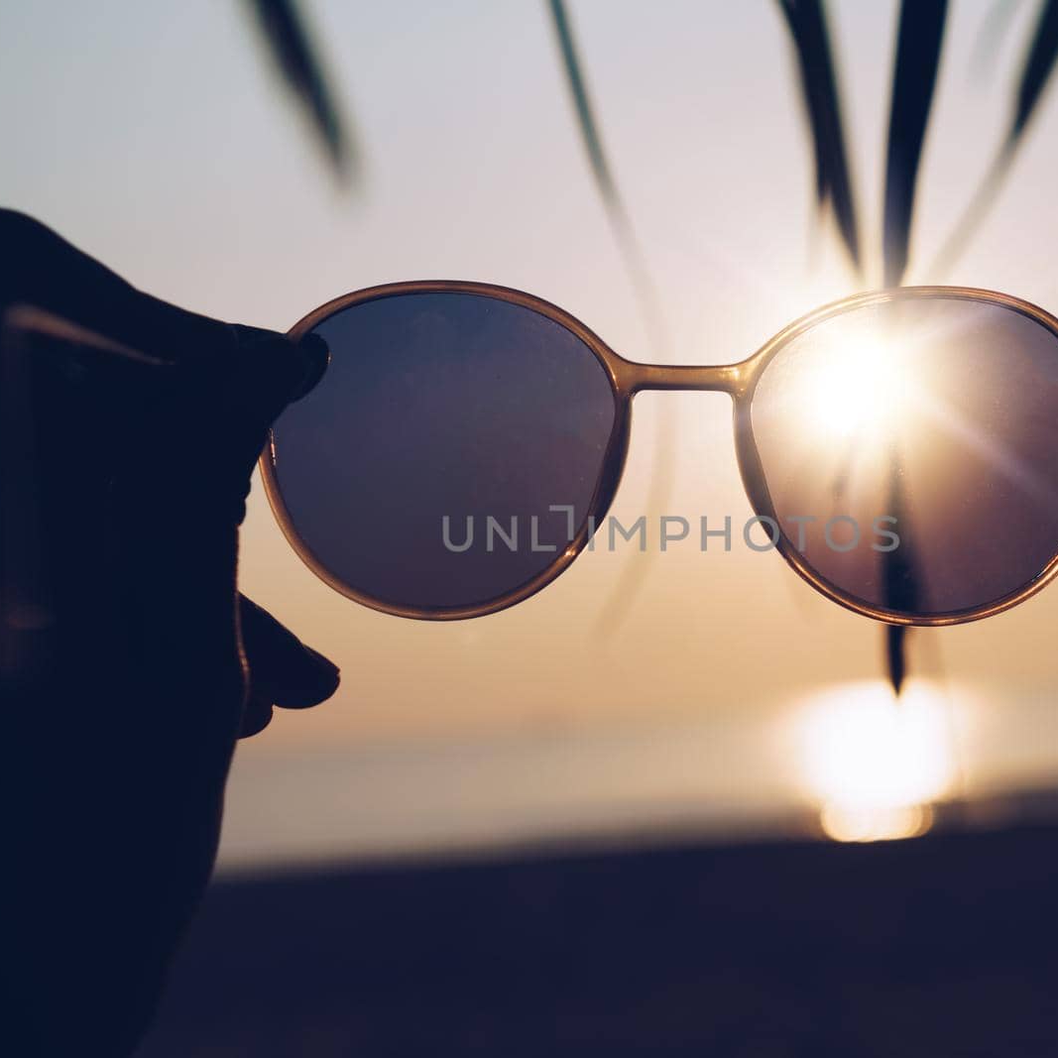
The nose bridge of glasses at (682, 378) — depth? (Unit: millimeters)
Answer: 225 millimeters
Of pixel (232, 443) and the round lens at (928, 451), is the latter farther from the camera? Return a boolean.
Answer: true
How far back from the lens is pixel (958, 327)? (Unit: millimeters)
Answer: 223 millimeters
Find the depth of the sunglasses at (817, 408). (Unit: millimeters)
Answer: 225 millimeters
